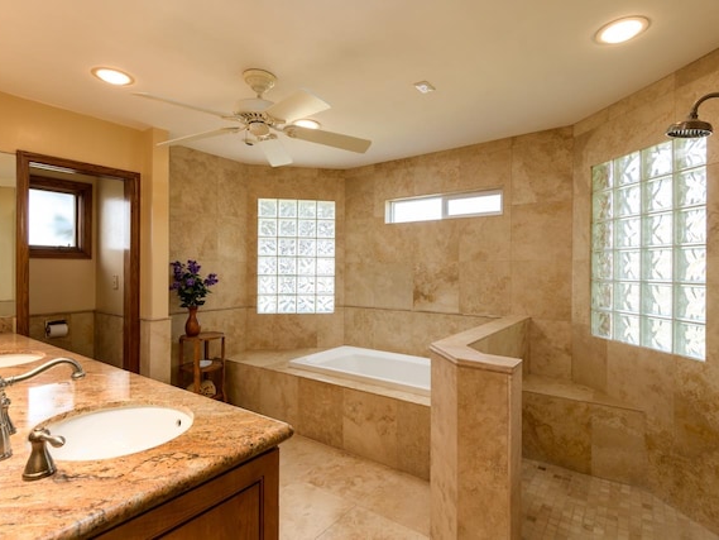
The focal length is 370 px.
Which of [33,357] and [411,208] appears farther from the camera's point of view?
[411,208]

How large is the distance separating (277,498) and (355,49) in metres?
1.92

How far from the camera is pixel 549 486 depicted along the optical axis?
7.35 feet

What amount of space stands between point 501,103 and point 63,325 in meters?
3.92

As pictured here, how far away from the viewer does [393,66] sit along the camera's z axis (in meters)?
2.00

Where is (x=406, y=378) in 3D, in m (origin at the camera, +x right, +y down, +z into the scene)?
(0.44, 1.03, 3.49)

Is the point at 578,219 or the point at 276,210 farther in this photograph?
the point at 276,210

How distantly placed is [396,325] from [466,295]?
2.66ft

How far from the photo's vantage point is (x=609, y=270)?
2.55 meters

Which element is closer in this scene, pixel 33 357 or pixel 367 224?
pixel 33 357

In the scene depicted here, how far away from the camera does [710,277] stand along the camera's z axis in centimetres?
184

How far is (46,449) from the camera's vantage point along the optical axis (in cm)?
81

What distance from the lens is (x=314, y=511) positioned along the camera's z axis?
2073mm

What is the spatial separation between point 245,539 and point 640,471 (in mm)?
2373

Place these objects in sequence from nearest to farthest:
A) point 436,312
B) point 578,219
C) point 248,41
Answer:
point 248,41 < point 578,219 < point 436,312

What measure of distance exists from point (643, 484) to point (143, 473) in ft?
8.80

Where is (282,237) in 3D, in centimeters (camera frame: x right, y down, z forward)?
(-84, -36, 407)

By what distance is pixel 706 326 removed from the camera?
1.85m

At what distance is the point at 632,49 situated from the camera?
1853mm

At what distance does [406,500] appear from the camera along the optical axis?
85.5 inches

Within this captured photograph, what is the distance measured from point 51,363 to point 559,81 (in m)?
2.71

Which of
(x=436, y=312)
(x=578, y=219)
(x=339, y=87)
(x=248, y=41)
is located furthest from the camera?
(x=436, y=312)

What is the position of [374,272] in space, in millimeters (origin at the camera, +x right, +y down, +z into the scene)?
(165, 27, 3955)
